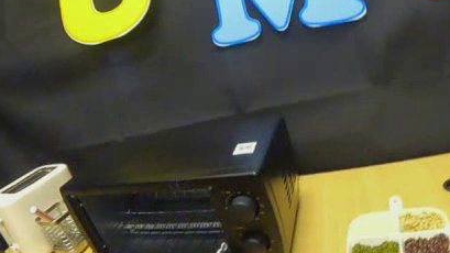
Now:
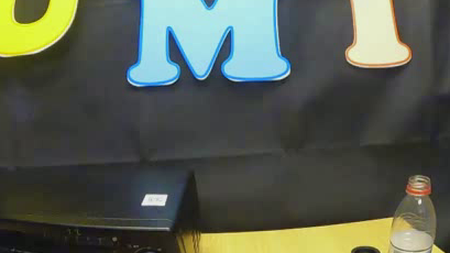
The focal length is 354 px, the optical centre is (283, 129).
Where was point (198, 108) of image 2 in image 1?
[284, 57]
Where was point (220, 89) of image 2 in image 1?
[302, 37]
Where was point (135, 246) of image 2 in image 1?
[227, 192]
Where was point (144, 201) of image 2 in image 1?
[235, 151]
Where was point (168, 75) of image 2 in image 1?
[251, 31]
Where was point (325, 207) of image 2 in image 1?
[421, 141]
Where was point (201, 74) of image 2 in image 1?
[281, 25]
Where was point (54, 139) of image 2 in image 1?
[157, 106]
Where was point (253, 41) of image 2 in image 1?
out of view
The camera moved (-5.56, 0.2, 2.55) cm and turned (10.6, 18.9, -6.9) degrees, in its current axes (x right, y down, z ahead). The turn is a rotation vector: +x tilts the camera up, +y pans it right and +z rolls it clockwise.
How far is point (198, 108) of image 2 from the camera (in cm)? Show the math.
Match in image 1: (284, 57)
Lens distortion: too large to triangulate
Estimated depth ≈ 70.3 cm
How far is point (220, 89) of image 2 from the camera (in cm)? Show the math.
Match in image 1: (302, 37)
Lens distortion: too large to triangulate
Estimated depth ≈ 70.7 cm
